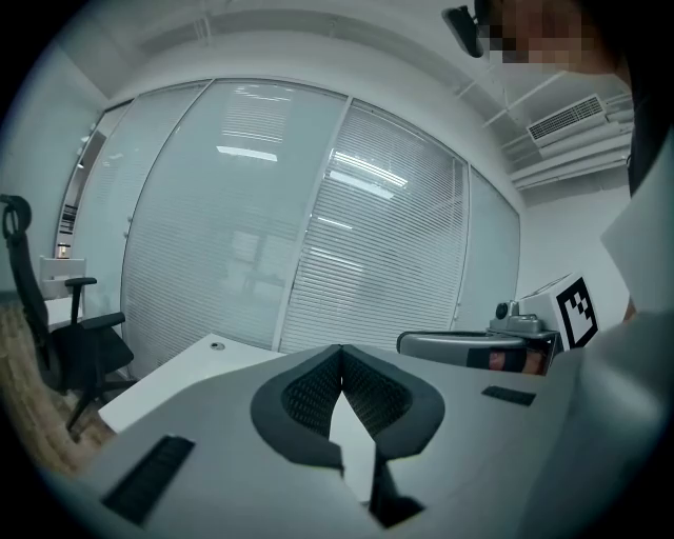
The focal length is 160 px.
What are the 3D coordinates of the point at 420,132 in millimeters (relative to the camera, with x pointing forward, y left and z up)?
(874, -613, 1003)

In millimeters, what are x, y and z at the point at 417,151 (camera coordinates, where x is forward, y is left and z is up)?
(879, -552, 808)

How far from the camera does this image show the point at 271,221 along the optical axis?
0.695 m

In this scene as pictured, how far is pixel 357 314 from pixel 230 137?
3.908 ft

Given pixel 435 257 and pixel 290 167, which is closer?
pixel 290 167

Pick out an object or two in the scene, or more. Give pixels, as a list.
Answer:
- white table [191,362]

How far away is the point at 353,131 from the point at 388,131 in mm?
258

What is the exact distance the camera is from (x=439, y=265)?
89.3 centimetres

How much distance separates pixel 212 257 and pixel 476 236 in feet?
5.538

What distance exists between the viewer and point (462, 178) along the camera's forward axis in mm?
968

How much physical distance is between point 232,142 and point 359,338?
1261 millimetres

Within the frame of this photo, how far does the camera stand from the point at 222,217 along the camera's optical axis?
643 mm

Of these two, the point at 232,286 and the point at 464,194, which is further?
the point at 464,194

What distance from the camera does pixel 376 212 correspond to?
80.6 centimetres

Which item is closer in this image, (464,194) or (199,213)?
(199,213)

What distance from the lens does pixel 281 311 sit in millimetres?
697

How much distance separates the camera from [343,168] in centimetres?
77.0

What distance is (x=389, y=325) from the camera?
32.22 inches
